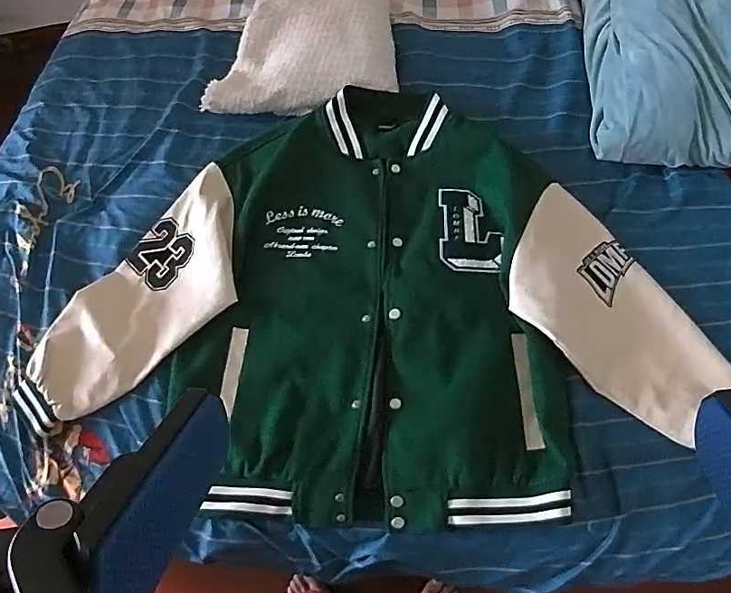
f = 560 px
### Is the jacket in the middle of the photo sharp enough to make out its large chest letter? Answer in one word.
Yes

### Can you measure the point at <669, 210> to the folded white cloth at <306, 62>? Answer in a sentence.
It's about 0.588 meters.

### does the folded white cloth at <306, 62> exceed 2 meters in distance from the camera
no

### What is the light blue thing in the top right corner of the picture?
A folded light blue cloth

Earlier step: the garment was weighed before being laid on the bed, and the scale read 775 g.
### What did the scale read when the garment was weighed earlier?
The scale read 775 g.

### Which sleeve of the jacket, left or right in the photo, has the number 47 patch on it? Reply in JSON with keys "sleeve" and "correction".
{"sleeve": "left", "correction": "The number on the patch is 23, not 47."}

